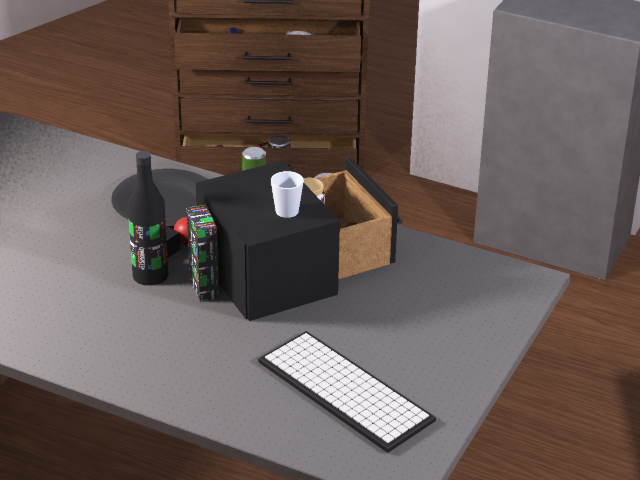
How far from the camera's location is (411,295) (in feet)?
10.591

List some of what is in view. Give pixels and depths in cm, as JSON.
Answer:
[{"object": "cup", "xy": [287, 193], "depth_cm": 308.4}, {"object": "keyboard", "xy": [347, 391], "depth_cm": 294.4}]

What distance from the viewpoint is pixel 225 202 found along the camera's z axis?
3.171m

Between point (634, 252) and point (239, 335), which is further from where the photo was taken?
point (634, 252)

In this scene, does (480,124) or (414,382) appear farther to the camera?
(480,124)

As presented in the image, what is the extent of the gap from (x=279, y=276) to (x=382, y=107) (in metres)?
2.506

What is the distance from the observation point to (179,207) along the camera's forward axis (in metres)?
3.484

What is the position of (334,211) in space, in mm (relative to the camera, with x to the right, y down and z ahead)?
(32, -63, 3407)

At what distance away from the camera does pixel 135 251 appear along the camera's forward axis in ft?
10.515

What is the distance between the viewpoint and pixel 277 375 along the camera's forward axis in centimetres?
300.2

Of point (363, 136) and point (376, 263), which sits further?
point (363, 136)

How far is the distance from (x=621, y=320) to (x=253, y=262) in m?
1.791

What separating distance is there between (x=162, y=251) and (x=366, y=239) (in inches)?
16.86

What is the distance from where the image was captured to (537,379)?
169.26 inches

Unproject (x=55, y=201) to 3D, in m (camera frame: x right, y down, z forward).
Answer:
(-0.604, -0.088, 3.505)

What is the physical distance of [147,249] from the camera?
319.1 cm

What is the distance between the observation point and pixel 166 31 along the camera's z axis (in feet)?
19.736

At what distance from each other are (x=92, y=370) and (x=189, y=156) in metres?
2.103
